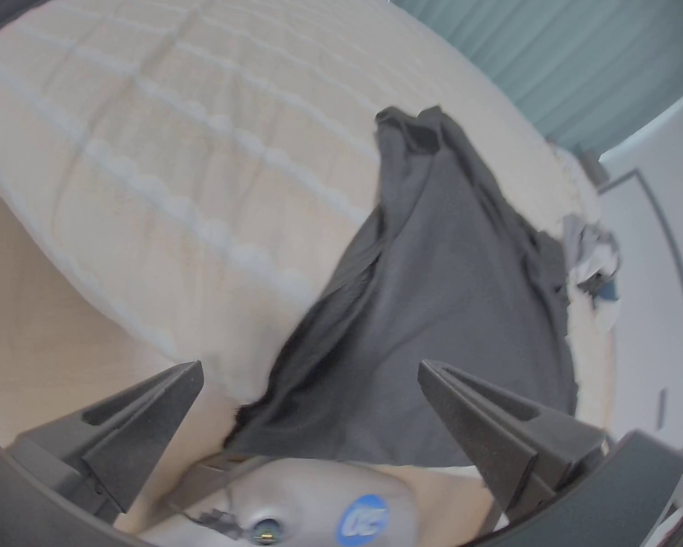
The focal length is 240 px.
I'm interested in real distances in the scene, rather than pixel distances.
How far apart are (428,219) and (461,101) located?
40.5 centimetres

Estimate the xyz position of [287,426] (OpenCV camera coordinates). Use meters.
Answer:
(-0.030, 0.093, 0.127)

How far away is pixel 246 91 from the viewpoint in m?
0.166

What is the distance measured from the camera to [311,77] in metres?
0.208

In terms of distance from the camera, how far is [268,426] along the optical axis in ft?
0.406

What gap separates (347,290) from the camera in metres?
0.157

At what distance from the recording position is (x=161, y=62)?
12.7 cm

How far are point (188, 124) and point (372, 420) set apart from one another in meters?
0.253

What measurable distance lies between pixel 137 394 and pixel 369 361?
12.9 centimetres

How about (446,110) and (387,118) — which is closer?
(387,118)

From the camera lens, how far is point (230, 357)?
4.92 inches

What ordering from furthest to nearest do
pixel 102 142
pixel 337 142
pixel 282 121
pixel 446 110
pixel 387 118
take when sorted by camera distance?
pixel 446 110, pixel 387 118, pixel 337 142, pixel 282 121, pixel 102 142

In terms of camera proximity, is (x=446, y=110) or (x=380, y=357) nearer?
(x=380, y=357)

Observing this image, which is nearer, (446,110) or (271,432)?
(271,432)

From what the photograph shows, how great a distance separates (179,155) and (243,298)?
11.1 cm

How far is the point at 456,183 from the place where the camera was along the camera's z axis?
0.259 m

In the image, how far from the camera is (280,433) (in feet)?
0.414

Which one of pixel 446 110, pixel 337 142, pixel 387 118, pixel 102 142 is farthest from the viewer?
pixel 446 110

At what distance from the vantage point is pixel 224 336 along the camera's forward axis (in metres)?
0.125

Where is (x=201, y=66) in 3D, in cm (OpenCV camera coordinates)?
(-12.8, -19.7, 14.8)

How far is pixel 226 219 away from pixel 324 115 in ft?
0.480

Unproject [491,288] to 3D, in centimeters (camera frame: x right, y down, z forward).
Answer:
(16.8, 1.8, 24.4)

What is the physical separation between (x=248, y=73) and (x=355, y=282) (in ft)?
0.738
